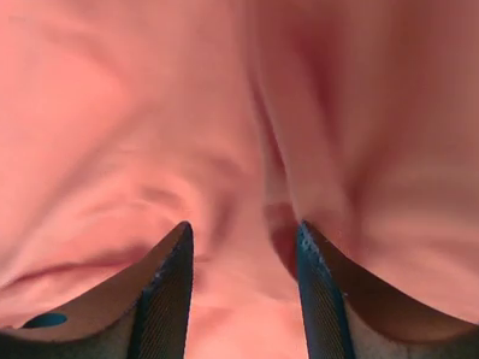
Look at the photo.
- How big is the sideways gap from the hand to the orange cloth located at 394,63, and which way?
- 40 millimeters to the right
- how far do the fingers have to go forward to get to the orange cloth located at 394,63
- 20 millimeters
